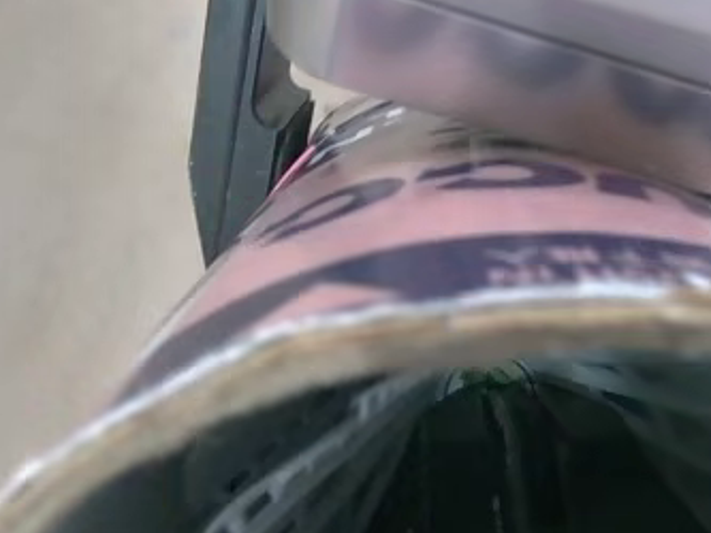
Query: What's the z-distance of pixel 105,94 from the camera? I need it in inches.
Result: 7.5
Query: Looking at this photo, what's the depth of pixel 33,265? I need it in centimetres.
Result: 17.2
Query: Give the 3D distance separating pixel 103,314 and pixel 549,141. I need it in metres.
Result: 0.129
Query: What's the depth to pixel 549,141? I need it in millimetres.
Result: 61
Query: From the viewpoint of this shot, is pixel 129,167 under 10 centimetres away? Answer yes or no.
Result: no
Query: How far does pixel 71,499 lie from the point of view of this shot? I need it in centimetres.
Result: 4.0
